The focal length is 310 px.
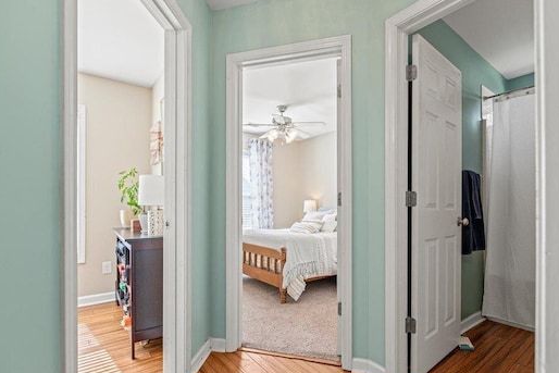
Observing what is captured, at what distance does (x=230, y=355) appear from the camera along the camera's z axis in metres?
2.18

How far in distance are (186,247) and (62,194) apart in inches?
38.8

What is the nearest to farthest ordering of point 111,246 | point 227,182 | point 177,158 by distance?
point 177,158 → point 227,182 → point 111,246

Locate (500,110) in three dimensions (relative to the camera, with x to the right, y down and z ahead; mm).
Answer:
(1998, -685, 2721)

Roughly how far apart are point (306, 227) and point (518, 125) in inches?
103

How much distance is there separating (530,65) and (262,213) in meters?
4.99

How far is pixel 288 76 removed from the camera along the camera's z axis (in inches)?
145

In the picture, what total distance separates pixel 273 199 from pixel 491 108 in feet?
15.5

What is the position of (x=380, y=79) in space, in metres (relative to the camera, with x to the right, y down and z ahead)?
(0.61, -0.64, 1.87)

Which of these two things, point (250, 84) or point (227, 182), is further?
point (250, 84)

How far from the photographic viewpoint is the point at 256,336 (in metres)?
2.52

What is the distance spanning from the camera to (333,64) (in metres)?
3.35

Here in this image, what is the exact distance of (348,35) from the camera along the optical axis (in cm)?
200

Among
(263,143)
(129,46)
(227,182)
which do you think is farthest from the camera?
(263,143)

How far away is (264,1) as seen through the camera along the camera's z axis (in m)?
2.24

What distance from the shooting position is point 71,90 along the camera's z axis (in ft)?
3.28

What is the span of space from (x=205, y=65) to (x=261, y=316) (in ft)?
7.28

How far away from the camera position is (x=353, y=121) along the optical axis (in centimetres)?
198

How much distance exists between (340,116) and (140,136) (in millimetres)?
2689

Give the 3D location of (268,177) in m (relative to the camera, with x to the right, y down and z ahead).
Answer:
(-0.22, -0.18, 6.81)

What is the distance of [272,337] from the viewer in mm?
2487

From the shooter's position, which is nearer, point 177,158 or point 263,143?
point 177,158
